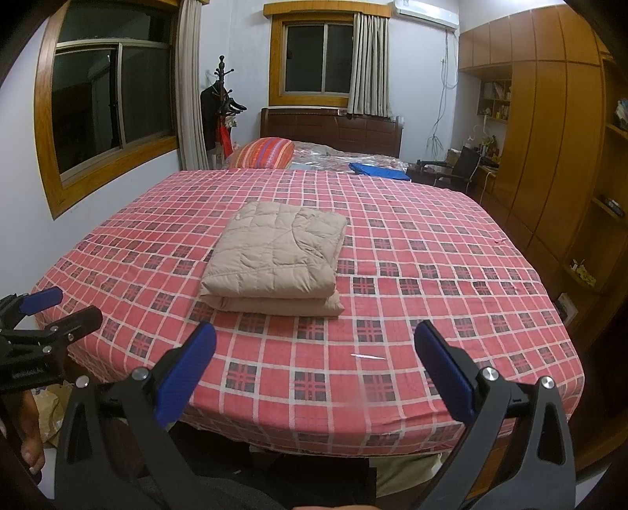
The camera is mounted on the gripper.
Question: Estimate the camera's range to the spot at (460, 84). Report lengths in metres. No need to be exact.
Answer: 2.08

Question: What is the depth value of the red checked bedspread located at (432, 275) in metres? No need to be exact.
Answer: 0.47

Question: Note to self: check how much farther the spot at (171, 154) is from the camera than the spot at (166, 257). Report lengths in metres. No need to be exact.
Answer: 1.36

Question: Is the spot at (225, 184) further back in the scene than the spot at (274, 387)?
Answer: yes

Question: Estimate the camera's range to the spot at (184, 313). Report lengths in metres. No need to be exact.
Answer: 0.36

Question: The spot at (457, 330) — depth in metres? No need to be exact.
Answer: 0.36

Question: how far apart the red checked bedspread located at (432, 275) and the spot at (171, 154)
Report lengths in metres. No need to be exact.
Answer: 2.37

